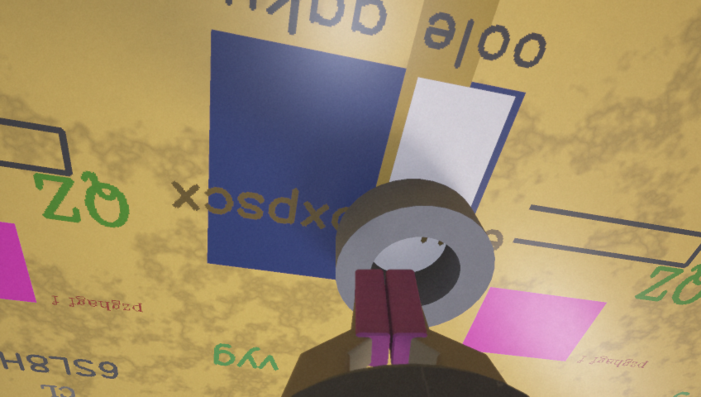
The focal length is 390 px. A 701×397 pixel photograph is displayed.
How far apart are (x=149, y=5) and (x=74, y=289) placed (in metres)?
0.12

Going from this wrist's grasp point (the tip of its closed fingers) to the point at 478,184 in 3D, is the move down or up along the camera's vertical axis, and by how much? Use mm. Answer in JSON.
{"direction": "up", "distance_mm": 31}

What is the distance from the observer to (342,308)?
6.66 inches

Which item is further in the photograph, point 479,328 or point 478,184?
point 479,328

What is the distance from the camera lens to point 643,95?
0.13 m

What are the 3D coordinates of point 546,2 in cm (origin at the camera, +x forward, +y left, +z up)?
(11.1, -5.6, 5.7)

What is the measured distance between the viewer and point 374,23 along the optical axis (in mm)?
113

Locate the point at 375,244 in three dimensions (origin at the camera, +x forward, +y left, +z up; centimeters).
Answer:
(12.9, -0.8, -1.5)

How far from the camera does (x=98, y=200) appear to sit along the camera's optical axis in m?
0.14

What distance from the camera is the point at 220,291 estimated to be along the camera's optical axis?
16.2 cm

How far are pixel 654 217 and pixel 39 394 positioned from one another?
291mm

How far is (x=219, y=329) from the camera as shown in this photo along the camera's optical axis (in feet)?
0.57

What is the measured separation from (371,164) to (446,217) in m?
0.03

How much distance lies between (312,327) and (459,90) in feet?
0.39

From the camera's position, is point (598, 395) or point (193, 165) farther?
point (598, 395)

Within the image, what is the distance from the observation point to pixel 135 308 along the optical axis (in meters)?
0.17

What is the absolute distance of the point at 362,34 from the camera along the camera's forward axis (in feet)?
0.37

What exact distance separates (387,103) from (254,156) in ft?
0.16

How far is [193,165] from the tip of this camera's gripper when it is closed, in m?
0.08

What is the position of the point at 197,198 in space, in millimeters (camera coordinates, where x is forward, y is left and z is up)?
(140, 55, 0)

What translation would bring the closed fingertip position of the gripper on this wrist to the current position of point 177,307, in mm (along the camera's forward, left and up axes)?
(48, 85, -21)

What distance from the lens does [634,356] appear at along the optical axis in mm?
192

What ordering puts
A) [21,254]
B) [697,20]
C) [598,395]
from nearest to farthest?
[697,20]
[21,254]
[598,395]

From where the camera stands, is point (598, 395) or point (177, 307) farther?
point (598, 395)

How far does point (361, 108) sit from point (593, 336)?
15.8cm

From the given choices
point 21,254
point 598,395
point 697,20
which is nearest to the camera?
point 697,20

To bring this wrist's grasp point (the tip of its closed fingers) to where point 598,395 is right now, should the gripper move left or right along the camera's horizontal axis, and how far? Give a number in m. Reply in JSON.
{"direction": "right", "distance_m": 0.123}
